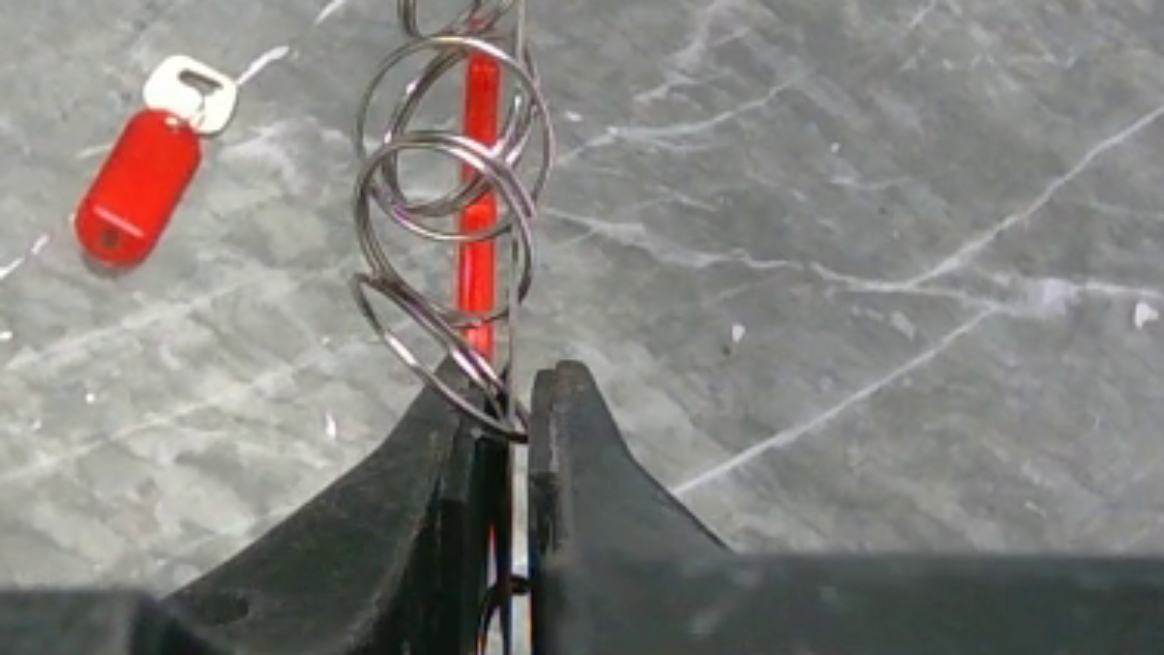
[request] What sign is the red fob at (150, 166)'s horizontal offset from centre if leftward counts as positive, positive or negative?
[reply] positive
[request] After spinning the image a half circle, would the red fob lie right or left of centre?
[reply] right
